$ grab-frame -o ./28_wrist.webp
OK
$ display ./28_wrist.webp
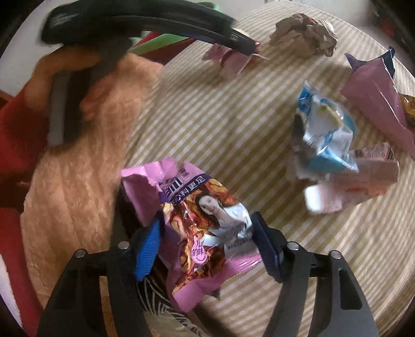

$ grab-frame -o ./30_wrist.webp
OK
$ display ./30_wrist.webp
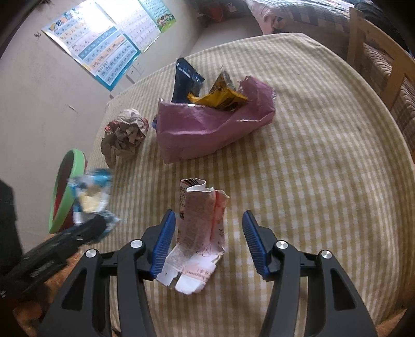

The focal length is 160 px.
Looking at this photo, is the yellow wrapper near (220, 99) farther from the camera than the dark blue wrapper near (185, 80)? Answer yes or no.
no

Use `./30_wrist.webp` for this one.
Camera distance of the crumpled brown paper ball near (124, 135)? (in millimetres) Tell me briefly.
195 mm.

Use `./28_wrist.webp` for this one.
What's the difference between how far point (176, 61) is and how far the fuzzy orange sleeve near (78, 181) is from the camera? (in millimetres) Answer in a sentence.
My estimate is 67 mm.

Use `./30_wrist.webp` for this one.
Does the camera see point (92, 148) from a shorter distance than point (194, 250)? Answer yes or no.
no

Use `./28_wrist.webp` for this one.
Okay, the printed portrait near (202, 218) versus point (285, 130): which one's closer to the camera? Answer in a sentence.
The printed portrait near (202, 218) is closest.

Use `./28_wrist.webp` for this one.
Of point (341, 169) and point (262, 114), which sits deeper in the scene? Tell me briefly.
Probably point (262, 114).

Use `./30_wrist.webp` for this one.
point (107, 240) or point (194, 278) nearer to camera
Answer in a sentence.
Pretty sure it's point (194, 278).

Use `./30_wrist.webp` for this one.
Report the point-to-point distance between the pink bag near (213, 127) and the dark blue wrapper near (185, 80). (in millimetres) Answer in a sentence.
The distance is about 91 mm.

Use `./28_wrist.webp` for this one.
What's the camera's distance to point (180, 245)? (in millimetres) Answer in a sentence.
The depth is 97 mm.

